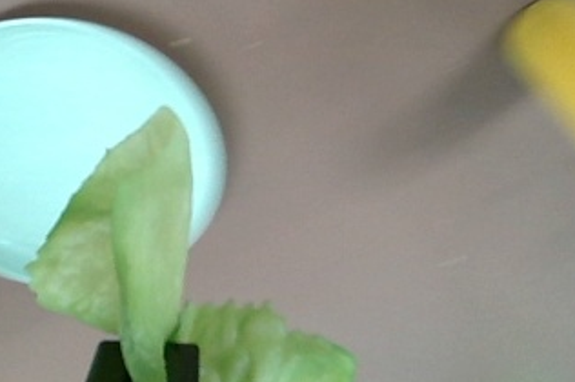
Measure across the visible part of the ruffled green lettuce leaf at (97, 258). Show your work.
Physical size ≈ 3.4 cm
Edge pixels: (37, 252), (187, 268)
Size in the image = √((187 - 37)² + (268 - 252)²) = 151 px
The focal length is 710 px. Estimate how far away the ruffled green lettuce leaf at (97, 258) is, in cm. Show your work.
Depth = focal length × physical size / size in the image = 710 × 3.4 / 151 = 16.0 cm
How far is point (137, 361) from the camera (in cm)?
14.7
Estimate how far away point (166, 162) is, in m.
0.155
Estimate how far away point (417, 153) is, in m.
0.457
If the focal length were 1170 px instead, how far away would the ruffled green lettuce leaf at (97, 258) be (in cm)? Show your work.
Depth = focal length × physical size / size in the image = 1170 × 3.4 / 151 = 26.3 cm
